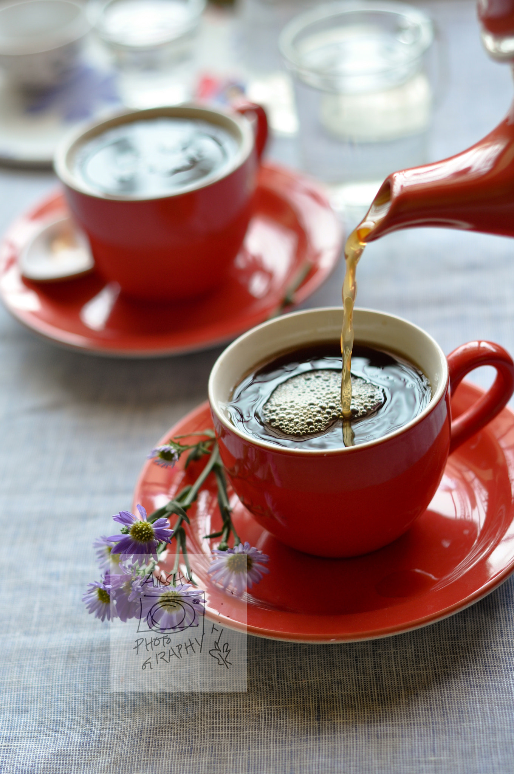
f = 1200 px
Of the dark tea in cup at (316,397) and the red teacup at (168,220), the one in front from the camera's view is the dark tea in cup.
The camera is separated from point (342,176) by 605 mm.
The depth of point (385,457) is 380 mm.
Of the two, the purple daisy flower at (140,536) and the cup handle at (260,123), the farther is the cup handle.
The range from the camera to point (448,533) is 415 mm.
